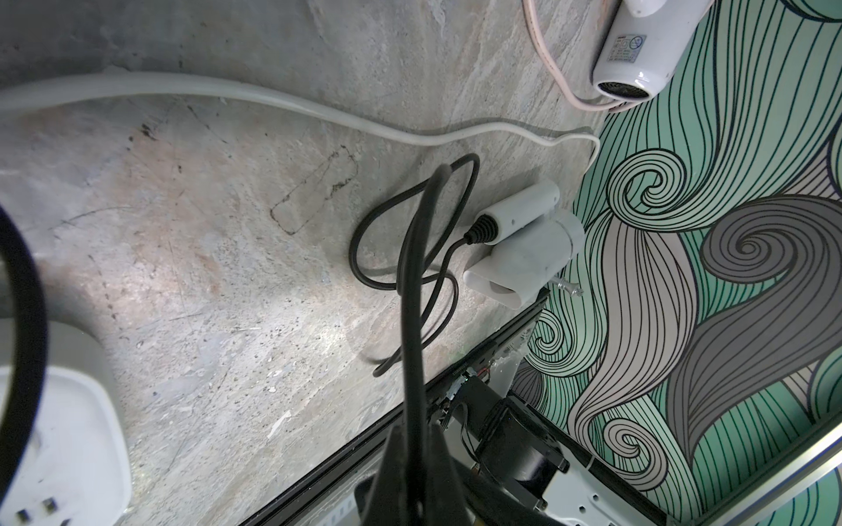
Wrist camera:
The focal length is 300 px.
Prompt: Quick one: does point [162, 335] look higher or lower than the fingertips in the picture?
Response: In the picture, point [162, 335] appears higher than the fingertips.

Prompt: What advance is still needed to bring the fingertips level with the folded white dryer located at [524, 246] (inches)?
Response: Along the tool axis, the folded white dryer located at [524, 246] sits beyond the tool tip by 8.7 in.

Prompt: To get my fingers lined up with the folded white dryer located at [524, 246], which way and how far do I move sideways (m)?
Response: The off-center distance of the folded white dryer located at [524, 246] from the gripper centerline is 0.113 m to the right.

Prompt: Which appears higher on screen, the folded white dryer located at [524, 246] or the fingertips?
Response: The folded white dryer located at [524, 246] is higher in the picture.

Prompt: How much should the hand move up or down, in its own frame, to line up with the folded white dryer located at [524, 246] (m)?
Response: In the gripper's own frame, the vertical correction needed to align with the folded white dryer located at [524, 246] is 0.031 m down.

